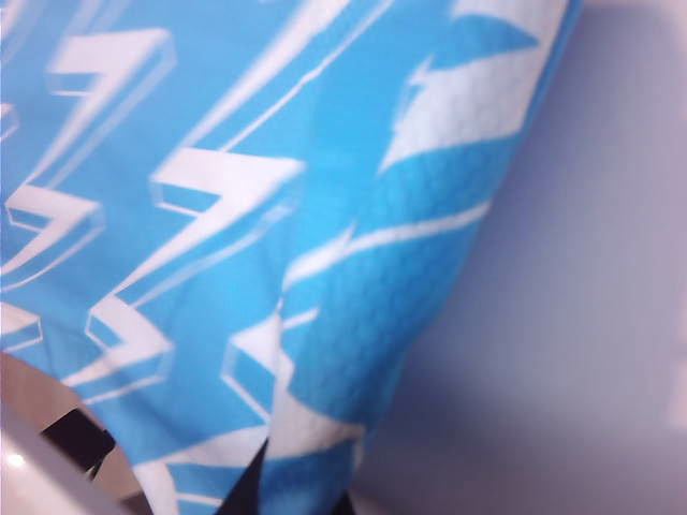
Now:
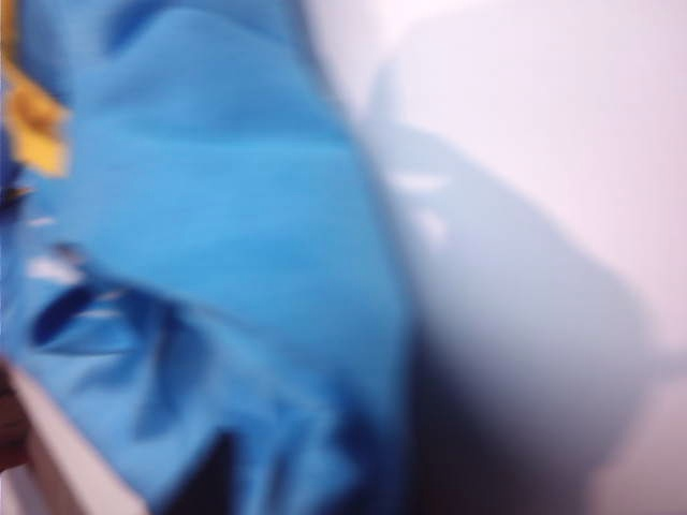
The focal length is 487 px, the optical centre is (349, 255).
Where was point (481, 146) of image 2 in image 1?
out of view
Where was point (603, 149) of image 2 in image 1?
out of view
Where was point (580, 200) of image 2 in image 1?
out of view
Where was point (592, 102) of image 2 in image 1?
out of view
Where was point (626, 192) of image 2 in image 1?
out of view
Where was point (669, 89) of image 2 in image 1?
out of view
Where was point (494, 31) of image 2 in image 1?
out of view
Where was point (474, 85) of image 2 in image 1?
out of view
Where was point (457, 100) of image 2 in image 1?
out of view
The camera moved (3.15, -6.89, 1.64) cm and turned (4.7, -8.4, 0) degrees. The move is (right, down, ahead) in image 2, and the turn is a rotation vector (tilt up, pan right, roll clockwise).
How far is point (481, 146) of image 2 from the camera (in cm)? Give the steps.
Match in image 1: out of view, so can't triangulate
Depth ≈ 8.6 cm
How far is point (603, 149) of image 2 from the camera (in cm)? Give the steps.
Match in image 1: out of view, so can't triangulate
Depth ≈ 7.2 cm
